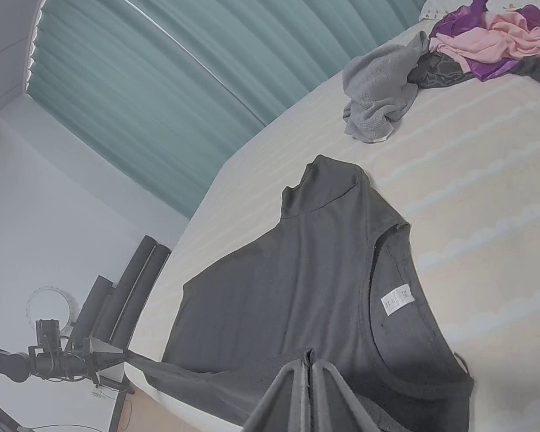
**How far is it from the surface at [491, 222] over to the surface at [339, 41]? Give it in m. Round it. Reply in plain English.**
Close to 1.57 metres.

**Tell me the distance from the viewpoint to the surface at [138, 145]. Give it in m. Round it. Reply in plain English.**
It's roughly 2.15 metres from the lens.

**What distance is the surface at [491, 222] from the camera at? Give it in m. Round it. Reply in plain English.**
That's 0.15 metres.

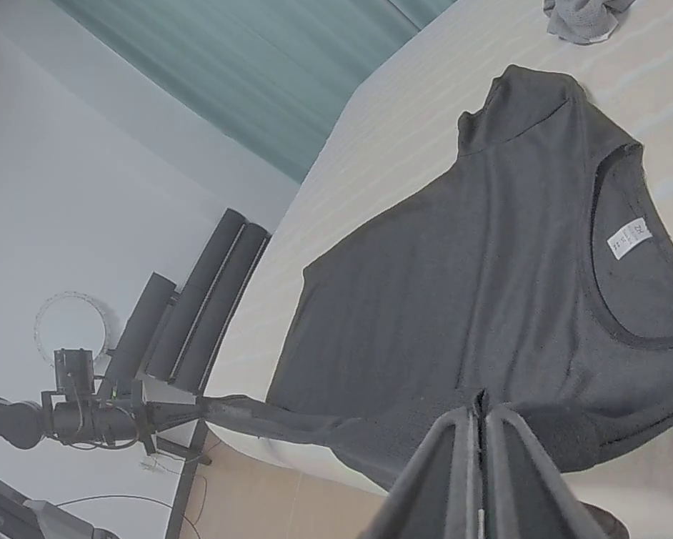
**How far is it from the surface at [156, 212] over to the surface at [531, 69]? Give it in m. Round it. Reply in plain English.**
Close to 2.50 metres.

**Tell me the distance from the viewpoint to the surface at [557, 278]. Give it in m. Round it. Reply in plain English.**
It's roughly 0.24 metres from the lens.

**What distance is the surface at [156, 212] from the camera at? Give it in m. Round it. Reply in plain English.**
That's 2.44 metres.

